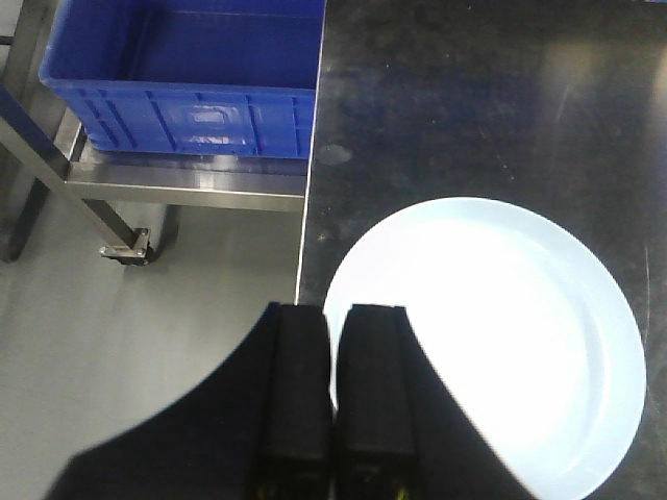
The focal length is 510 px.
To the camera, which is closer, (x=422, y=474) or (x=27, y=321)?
(x=422, y=474)

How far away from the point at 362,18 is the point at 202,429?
41.8 cm

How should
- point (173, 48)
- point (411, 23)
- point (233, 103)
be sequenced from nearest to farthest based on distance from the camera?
1. point (411, 23)
2. point (233, 103)
3. point (173, 48)

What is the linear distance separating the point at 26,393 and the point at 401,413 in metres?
1.252

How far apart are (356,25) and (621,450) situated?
349 millimetres

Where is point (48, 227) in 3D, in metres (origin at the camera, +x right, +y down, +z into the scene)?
(-0.672, 0.007, 1.283)

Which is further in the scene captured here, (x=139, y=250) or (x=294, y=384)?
(x=139, y=250)

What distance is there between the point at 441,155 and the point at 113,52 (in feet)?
2.357

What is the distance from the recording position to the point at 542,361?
31.1 centimetres

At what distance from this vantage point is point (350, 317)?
0.354 ft

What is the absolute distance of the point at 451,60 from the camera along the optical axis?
413mm

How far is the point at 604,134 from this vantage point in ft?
1.251

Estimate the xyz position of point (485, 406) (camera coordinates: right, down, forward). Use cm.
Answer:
(9.3, 10.5, 30.0)

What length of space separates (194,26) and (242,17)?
90mm

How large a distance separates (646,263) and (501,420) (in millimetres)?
146

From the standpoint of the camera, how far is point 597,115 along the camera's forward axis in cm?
38.9

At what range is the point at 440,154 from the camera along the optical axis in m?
0.376

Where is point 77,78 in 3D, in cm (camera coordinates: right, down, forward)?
(-36.7, -21.9, 78.6)

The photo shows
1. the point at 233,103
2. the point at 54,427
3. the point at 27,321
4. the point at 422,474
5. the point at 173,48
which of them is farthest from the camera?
the point at 27,321

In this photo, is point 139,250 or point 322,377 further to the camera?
point 139,250

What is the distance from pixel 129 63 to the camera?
0.928 metres

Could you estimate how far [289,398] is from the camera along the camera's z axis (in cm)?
8.6

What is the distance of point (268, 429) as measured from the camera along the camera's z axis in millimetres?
78
